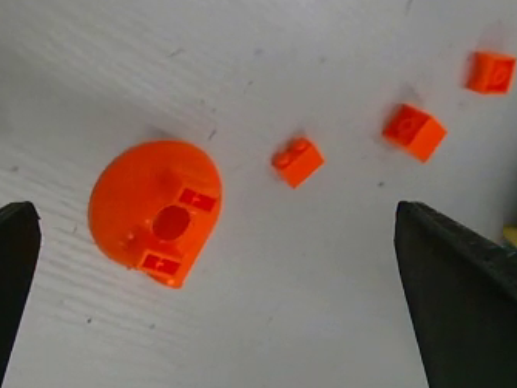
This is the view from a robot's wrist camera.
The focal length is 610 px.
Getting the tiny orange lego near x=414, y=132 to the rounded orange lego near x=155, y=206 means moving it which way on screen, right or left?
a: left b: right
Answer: a
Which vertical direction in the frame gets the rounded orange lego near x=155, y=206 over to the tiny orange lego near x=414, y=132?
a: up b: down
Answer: a
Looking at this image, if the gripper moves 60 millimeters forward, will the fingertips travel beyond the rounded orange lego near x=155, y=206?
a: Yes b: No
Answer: a
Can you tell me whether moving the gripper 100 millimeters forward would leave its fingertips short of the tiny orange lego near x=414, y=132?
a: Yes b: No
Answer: b
